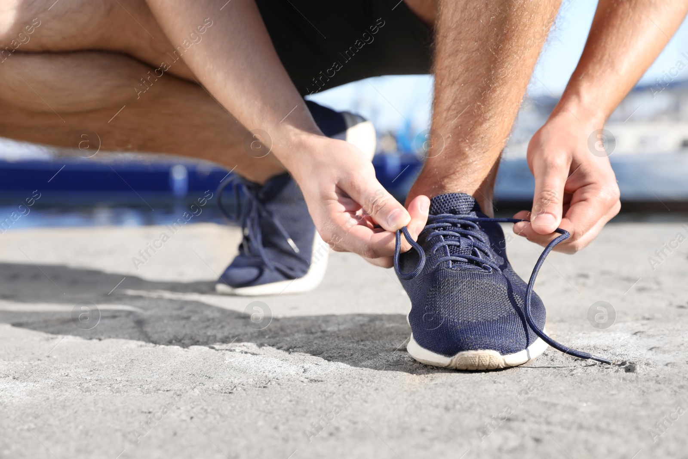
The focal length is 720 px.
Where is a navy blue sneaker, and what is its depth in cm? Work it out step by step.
Position in the image: (471, 292)
Opposite edges: (431, 199), (512, 366)
Size in pixels = √((512 - 431)² + (366 - 199)²) = 186 px
Real size ≈ 14.9 cm
Depth = focal length × real size / size in pixels = 720 × 14.9 / 186 = 57.7 cm
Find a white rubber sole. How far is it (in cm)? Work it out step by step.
Position in the image: (476, 356)
Opposite edges: (411, 356), (546, 348)
Size in pixels = √((546 - 411)² + (356 - 348)²) = 135 px
Real size ≈ 10.2 cm
Depth = focal length × real size / size in pixels = 720 × 10.2 / 135 = 54.4 cm
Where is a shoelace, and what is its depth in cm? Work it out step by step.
Position in the image: (479, 245)
Opposite edges: (404, 226), (611, 361)
Size in pixels = √((611 - 404)² + (361 - 226)²) = 247 px
Real size ≈ 21.3 cm
Depth = focal length × real size / size in pixels = 720 × 21.3 / 247 = 62.1 cm
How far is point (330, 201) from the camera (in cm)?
60.6
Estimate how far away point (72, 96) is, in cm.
85.1
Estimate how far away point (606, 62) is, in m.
0.678
